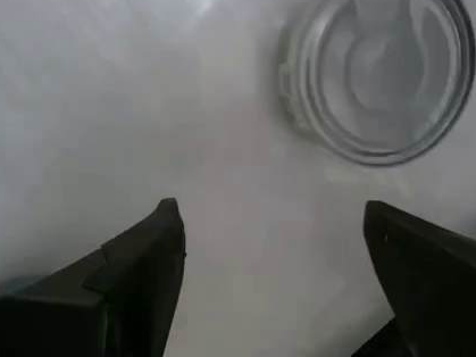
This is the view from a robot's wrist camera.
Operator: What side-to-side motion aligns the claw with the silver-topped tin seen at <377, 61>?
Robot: right 4.9 cm
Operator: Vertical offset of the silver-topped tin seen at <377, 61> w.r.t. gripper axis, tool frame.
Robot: up 3.7 cm
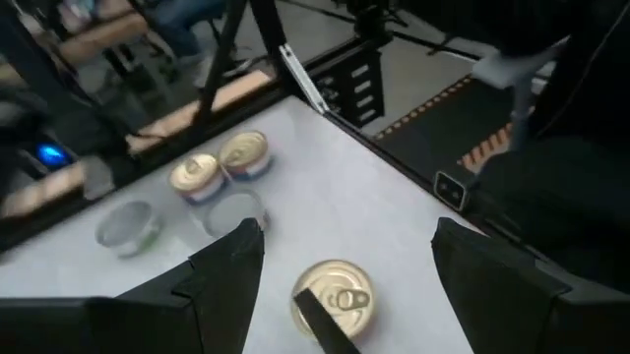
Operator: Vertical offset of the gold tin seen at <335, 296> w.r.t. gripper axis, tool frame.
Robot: down 17.6 cm
